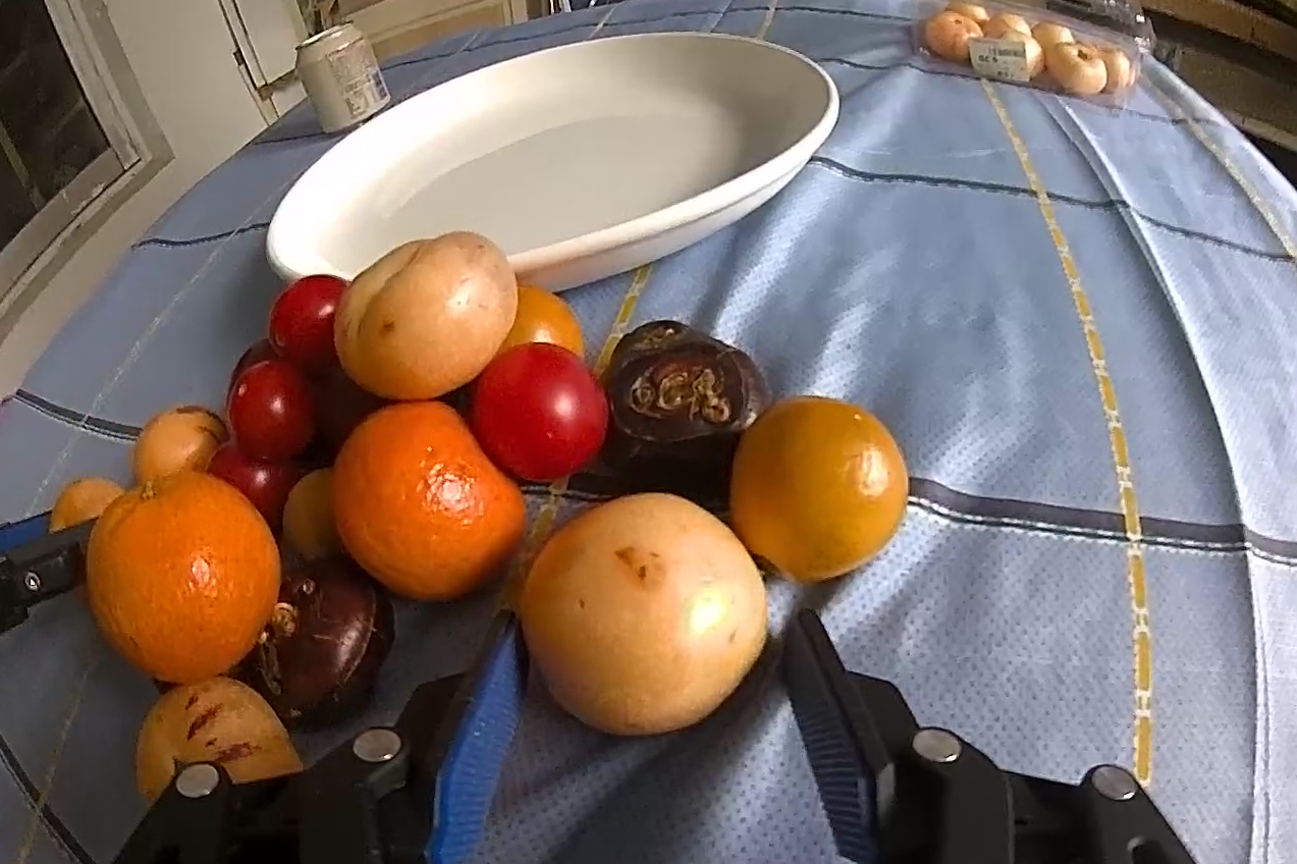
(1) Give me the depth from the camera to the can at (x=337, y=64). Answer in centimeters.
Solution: 37.0 centimeters
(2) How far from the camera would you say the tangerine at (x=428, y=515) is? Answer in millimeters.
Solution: 120 millimeters
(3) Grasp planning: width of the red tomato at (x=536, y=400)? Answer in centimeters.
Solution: 2.8 centimeters
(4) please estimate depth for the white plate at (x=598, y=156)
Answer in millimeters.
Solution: 264 millimeters
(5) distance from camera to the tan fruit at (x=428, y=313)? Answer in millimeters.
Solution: 117 millimeters
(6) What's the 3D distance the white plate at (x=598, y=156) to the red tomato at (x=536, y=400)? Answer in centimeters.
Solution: 19.0 centimeters
